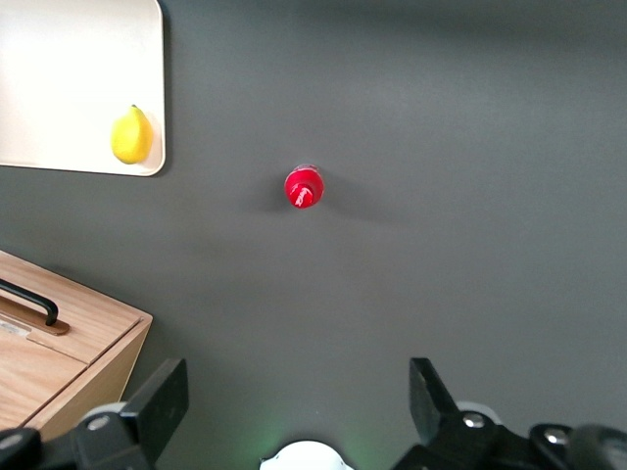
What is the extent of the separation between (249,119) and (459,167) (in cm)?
33.7

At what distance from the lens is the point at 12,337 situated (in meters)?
0.490

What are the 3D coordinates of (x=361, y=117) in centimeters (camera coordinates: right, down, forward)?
(6.6, -18.1, 57.6)

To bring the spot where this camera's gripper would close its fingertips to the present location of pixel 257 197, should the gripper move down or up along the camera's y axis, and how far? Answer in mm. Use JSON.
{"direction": "up", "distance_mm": 115}

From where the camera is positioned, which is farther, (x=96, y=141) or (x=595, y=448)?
(x=96, y=141)

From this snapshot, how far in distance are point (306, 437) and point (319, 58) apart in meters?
0.671

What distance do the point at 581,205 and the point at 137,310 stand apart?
2.503 ft

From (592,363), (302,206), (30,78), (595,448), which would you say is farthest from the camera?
(592,363)

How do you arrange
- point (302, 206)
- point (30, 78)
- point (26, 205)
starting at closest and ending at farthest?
point (302, 206) → point (30, 78) → point (26, 205)

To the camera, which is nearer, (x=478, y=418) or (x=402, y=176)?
(x=478, y=418)

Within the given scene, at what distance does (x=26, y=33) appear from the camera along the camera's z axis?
548 mm

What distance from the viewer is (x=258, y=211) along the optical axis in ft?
2.006

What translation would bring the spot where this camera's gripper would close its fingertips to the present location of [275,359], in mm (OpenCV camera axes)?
(-66, 171, 524)

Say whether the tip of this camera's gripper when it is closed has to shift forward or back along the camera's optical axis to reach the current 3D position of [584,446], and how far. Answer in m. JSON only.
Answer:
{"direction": "back", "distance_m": 0.072}

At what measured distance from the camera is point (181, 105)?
1.877 ft

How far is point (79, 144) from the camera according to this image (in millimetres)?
585

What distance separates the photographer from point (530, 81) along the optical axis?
1.843 feet

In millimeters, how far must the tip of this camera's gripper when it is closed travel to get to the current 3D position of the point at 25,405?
442

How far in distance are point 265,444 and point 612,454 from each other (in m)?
0.756

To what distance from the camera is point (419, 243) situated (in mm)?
624

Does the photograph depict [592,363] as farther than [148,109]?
Yes

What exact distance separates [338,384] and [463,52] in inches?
23.19

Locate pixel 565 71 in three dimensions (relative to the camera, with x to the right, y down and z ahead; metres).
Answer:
(0.370, -0.245, 0.558)

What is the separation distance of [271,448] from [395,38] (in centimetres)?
75.4

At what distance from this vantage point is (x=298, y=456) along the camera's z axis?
0.698 meters

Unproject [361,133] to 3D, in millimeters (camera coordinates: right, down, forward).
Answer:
(68, -157, 581)

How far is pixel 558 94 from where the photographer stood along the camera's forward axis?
0.566 metres
